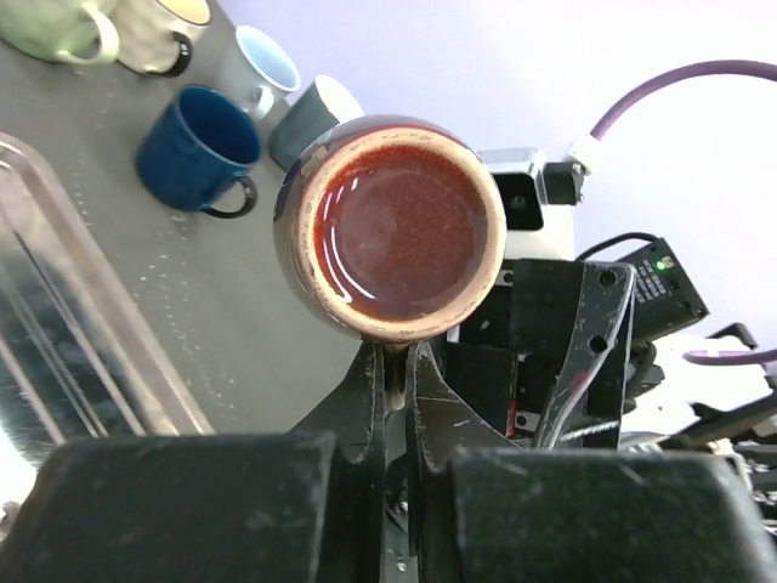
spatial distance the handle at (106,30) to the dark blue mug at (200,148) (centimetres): 11.7
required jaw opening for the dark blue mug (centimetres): 10.1
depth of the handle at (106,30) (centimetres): 38.2
